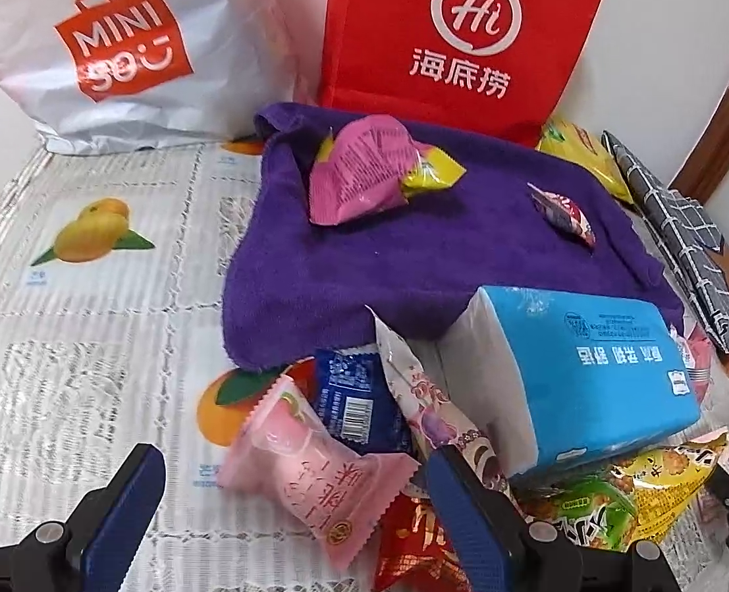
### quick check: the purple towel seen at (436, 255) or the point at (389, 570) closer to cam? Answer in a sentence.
That's the point at (389, 570).

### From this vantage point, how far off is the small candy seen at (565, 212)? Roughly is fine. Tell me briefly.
Roughly 32 centimetres.

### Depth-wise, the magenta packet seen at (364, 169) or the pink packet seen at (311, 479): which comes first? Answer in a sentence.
The nearer one is the pink packet.

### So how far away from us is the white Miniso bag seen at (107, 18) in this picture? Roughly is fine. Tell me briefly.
Approximately 19 centimetres.

